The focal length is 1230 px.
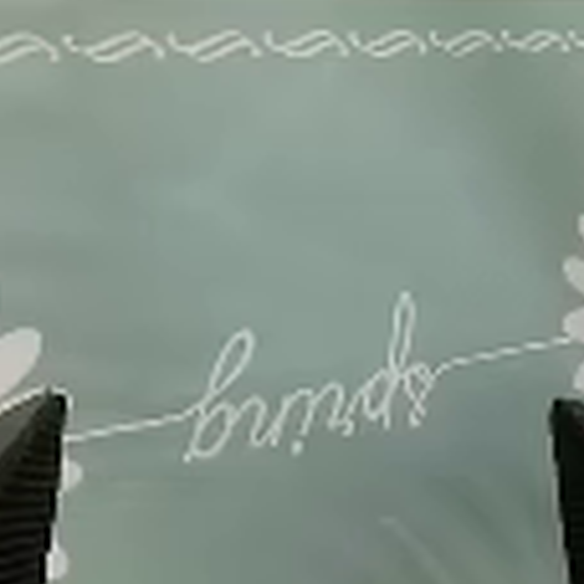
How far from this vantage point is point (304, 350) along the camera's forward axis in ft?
1.310

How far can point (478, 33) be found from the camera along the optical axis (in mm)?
455

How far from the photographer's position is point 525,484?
0.439 m

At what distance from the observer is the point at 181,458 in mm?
373

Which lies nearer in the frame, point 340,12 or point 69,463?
point 69,463

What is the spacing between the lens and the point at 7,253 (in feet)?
1.157

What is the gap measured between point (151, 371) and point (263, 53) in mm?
114

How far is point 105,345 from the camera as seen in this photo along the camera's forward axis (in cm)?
36.4

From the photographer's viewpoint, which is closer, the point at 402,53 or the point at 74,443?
the point at 74,443

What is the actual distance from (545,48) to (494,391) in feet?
0.449

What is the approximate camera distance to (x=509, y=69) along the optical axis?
46.1 centimetres

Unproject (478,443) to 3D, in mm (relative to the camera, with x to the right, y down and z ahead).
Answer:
(65, 53, 431)

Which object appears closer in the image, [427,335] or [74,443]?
[74,443]

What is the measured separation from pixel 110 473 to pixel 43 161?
9.3cm

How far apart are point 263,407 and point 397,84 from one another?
127mm

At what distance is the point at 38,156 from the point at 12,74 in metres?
0.025

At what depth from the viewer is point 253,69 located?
0.403m

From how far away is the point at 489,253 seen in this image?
1.459ft

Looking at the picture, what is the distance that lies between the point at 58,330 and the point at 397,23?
0.169 meters

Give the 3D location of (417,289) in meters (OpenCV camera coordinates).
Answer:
(0.043, -0.001, 0.426)

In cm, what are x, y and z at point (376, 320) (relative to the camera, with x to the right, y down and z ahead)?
(2.9, 0.9, 41.5)
